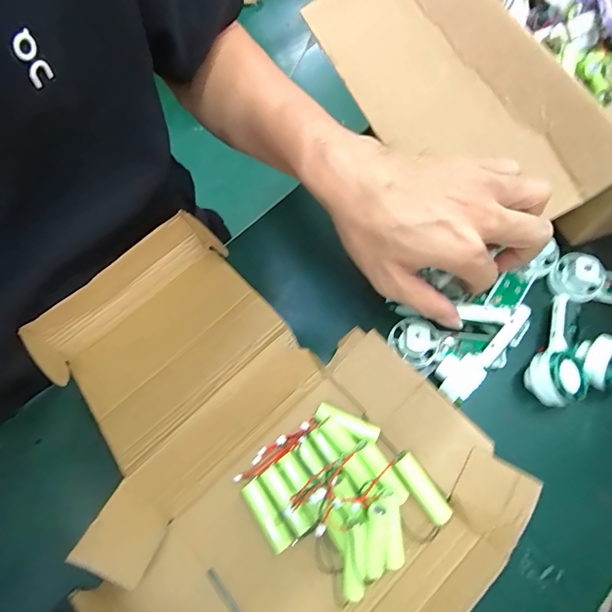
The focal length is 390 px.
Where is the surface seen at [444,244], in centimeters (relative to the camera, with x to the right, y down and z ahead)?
(8.6, -3.8, 24.1)

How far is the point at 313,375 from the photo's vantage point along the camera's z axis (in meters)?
0.315

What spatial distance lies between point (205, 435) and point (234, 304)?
109mm

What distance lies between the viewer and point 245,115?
318 millimetres

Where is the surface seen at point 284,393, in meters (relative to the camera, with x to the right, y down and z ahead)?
(-0.017, 0.070, 0.314)

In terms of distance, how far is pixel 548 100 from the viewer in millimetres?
293

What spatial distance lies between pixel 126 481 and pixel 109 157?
22.7 centimetres

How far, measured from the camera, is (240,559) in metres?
0.281

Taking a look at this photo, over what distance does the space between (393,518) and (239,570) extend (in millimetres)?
117

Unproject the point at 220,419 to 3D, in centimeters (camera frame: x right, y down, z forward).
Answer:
(-6.8, 9.0, 30.9)

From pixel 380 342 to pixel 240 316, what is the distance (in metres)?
0.118

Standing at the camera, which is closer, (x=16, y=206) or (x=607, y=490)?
(x=16, y=206)

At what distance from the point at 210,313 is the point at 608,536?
1.118 ft

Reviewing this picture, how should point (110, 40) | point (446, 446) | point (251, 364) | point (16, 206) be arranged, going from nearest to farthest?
point (110, 40)
point (16, 206)
point (446, 446)
point (251, 364)

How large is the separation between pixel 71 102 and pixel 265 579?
0.335m

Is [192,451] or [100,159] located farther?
[192,451]

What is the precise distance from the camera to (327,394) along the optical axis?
1.044 ft

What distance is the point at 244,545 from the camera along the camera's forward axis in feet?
0.941

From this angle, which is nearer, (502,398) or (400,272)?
(400,272)

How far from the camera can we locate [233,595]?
26.8 centimetres

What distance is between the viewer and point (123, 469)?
0.281 meters

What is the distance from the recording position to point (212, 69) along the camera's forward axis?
332 millimetres

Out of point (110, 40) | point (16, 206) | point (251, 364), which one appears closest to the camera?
point (110, 40)
